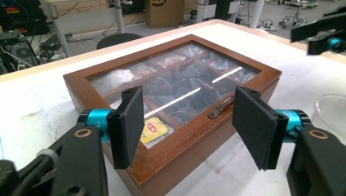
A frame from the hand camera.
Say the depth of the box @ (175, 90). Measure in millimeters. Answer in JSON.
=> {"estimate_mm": 240}
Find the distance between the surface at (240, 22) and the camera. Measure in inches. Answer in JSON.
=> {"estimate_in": 107.2}
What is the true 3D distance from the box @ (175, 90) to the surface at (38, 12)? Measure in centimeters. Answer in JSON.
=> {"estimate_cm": 277.2}
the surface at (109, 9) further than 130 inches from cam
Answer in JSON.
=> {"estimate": false}
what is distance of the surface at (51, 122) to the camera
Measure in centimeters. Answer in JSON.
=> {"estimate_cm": 25.5}
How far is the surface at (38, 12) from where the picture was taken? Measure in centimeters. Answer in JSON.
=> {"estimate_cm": 218.4}
